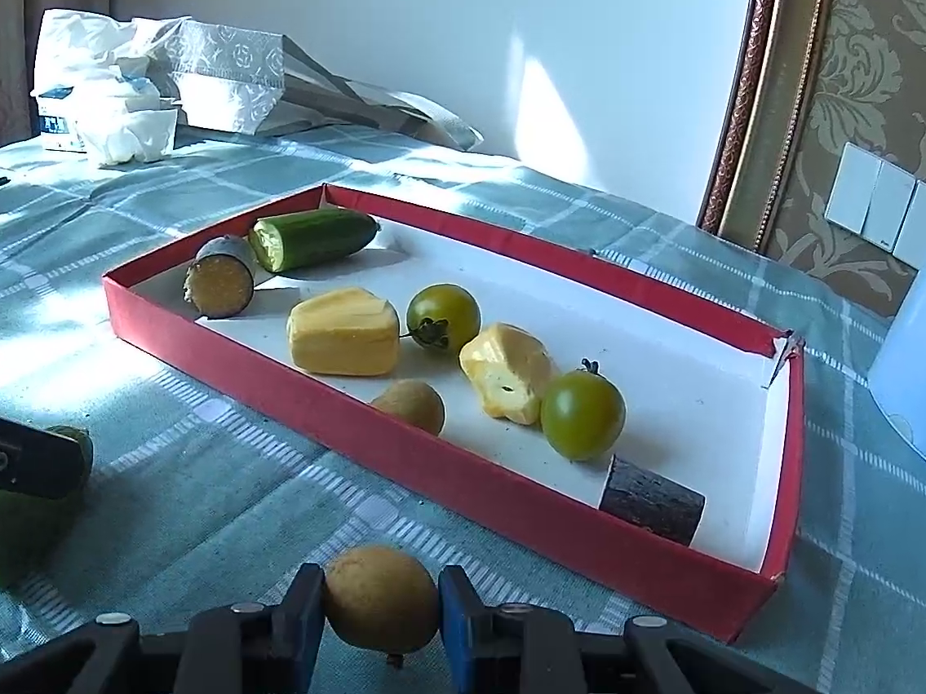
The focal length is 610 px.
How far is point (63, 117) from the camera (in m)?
0.561
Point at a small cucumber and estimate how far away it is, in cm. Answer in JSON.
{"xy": [306, 237], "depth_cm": 34.1}
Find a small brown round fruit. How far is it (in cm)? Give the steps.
Position in the image: (383, 602)
Edges: (382, 545), (382, 652)
Span in the image = 652 - 545 = 107 px
True span: about 2.4 cm
Distance = focal length * true span / span in the image = 610 * 2.4 / 107 = 13.7 cm
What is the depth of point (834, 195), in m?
0.464
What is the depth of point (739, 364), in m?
0.298
